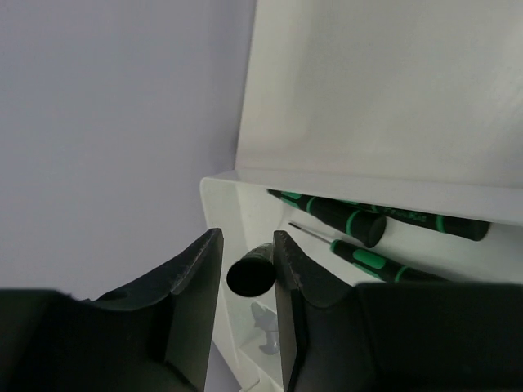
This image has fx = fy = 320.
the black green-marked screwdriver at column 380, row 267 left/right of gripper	Right
